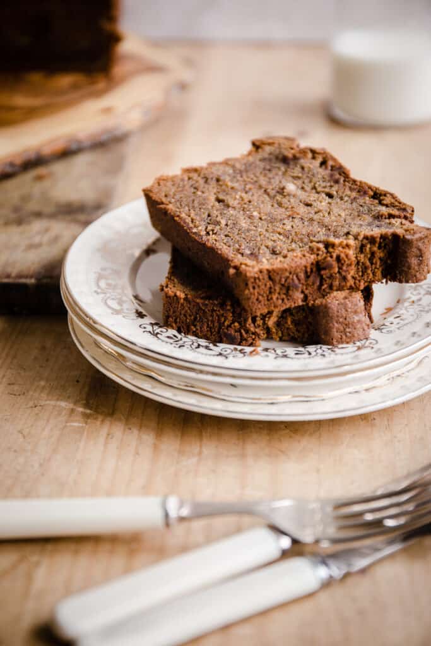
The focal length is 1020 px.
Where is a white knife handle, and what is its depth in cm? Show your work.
Location: (165, 581)
Endpoints: (53, 624), (284, 537)
Size in pixels = sqrt((284 - 53)^2 + (624 - 537)^2) = 247 px
True size ≈ 8.3 cm
Distance = focal length * true size / size in pixels = 1020 * 8.3 / 247 = 34.3 cm
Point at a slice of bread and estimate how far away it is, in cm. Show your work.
Location: (249, 329)
Endpoints: (164, 300), (370, 327)
Size in pixels = sqrt((370 - 164)^2 + (327 - 300)^2) = 208 px
True size ≈ 9.0 cm
Distance = focal length * true size / size in pixels = 1020 * 9.0 / 208 = 44.1 cm
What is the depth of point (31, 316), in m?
0.535
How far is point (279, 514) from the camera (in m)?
0.368
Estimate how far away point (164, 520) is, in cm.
36.3
